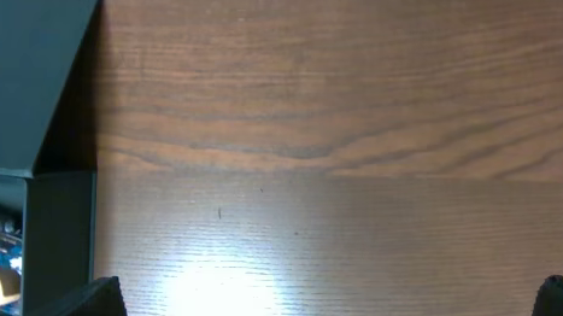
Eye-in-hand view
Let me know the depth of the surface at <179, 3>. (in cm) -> 35.8 cm
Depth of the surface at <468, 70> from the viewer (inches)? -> 13.0 in
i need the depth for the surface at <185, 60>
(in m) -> 0.359 m
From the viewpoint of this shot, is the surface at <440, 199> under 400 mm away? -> Yep
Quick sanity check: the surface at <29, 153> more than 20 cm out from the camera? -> Yep
